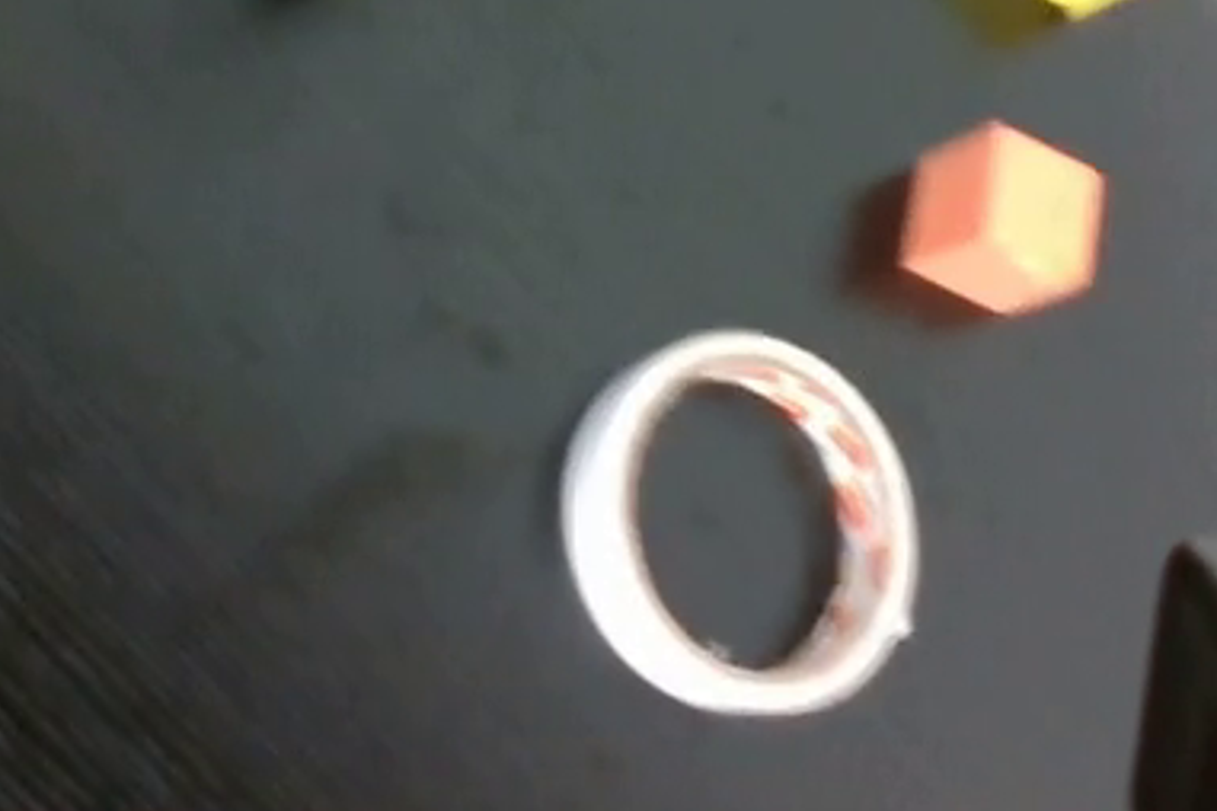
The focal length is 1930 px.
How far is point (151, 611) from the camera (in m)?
0.44
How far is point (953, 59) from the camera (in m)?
0.61
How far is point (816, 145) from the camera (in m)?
0.57
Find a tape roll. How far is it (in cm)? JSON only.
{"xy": [864, 621], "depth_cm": 51.4}
